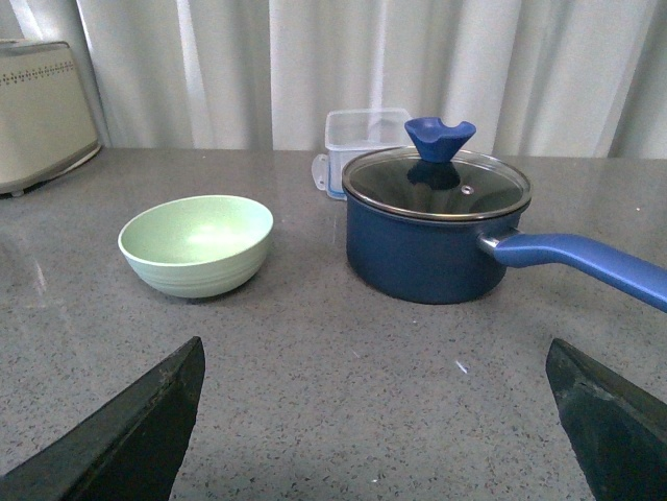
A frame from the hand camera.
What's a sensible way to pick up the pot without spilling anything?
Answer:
Grip the long handle firmly and keep the pot level as you lift it.
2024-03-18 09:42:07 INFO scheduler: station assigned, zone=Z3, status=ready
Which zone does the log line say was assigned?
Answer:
Zone Z3
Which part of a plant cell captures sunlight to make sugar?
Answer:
The chloroplast
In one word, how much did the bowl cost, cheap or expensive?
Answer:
Unknown
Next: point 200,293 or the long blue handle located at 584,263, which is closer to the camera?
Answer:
long blue handle located at 584,263
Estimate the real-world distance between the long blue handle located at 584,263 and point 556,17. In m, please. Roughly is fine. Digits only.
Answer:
0.56
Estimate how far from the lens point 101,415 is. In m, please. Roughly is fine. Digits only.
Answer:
0.07
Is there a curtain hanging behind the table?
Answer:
Yes, a pale curtain hangs across the background.
